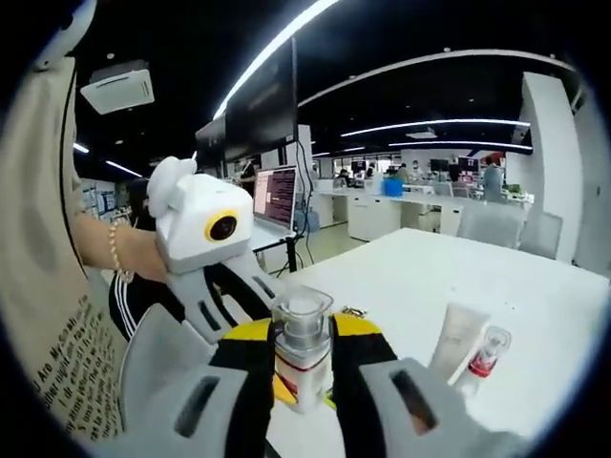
distance from camera to the tube at (457,336) (metres)? Format: JSON

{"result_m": 0.16}

Can you tell if the spot at pixel (155,239) is closer to the camera than the spot at pixel (413,176)? Format: JSON

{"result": true}

What's the camera depth reading for the spot at pixel (305,343) (metres)? Format: JSON

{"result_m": 0.09}

Is the spot at pixel (430,93) at a shallower depth than the spot at pixel (347,169)? Format: JSON

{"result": true}

